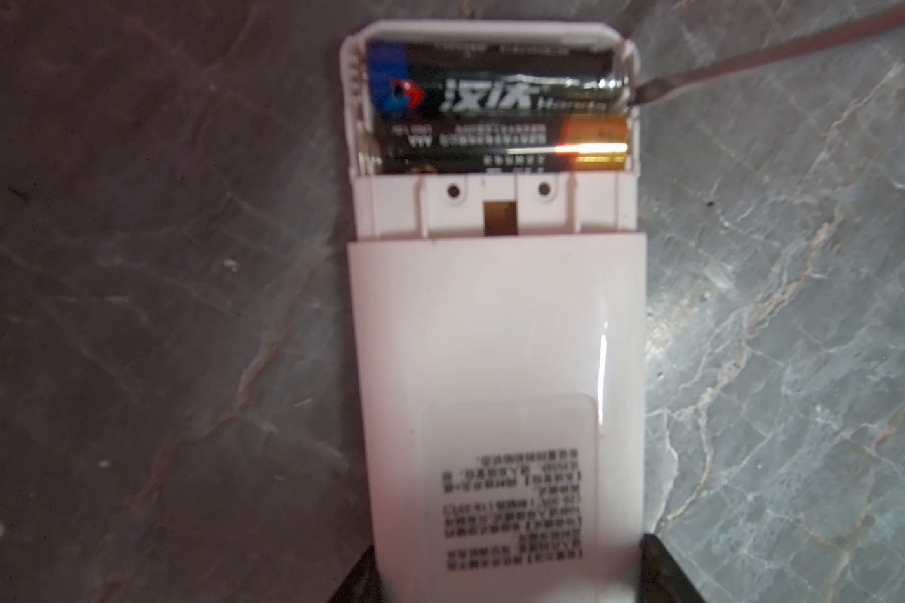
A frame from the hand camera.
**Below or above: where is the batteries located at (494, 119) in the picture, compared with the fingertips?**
Above.

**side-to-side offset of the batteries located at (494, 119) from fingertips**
Left 0.2cm.

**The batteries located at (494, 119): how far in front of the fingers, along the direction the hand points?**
Approx. 2.0cm.

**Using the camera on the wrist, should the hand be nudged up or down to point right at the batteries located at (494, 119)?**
Up.

